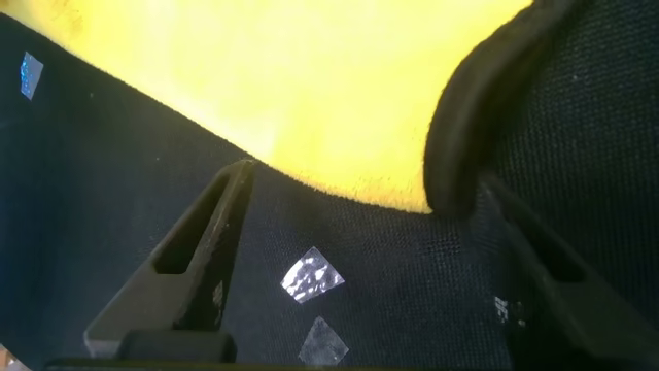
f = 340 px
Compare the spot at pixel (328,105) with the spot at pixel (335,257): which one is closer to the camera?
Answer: The spot at pixel (328,105)
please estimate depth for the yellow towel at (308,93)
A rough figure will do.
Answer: Approx. 12 centimeters
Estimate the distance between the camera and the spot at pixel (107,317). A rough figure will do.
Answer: Approx. 6 centimeters
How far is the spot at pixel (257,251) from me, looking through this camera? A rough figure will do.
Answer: Approx. 15 centimeters
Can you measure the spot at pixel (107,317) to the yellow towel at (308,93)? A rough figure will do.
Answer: Approx. 9 centimeters
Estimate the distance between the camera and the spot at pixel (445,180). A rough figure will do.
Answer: Approx. 11 centimeters
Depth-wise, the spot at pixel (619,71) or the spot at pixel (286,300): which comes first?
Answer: The spot at pixel (619,71)
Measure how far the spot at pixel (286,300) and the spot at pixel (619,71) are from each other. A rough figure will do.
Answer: Approx. 14 centimeters
